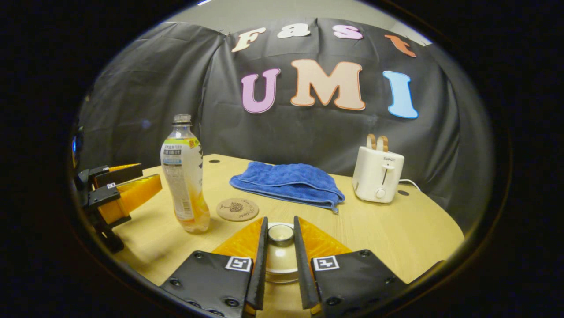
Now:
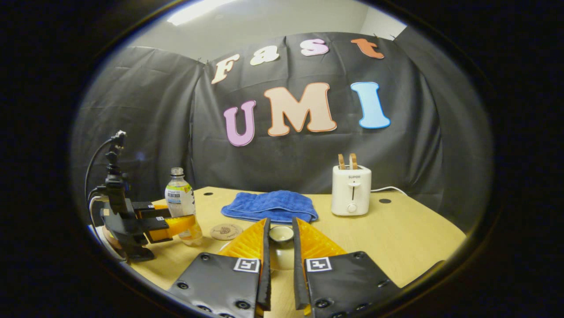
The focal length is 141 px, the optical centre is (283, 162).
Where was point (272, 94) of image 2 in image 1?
[301, 64]
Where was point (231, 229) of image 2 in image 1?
[244, 206]
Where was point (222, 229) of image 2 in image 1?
[233, 206]
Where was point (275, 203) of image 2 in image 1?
[298, 177]
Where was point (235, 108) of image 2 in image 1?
[255, 75]
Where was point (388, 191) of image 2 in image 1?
[406, 183]
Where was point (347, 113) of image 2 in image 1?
[377, 97]
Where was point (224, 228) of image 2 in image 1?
[234, 204]
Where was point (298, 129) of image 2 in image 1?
[324, 102]
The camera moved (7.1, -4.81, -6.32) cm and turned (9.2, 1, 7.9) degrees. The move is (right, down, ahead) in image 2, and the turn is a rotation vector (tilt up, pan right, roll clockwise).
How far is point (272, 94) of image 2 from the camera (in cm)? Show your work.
Same point in image 1: (301, 64)
Lens distortion: too large to triangulate
Depth ≈ 77.3 cm
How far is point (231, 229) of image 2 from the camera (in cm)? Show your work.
Same point in image 1: (244, 206)
Lens distortion: too large to triangulate
Depth ≈ 33.7 cm
